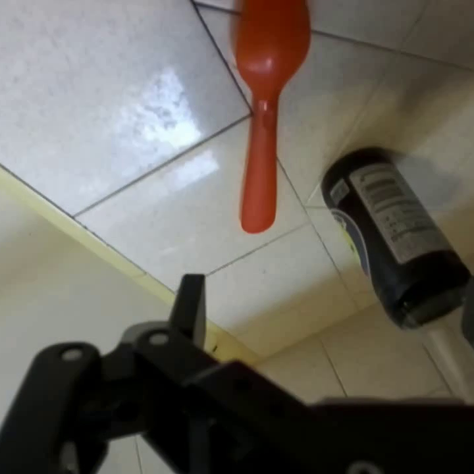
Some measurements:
### Looking at the bottle near (411,264), how wide is it?
The bottle near (411,264): about 43 mm.

### The bottle near (411,264) — real length?
102 mm, roughly.

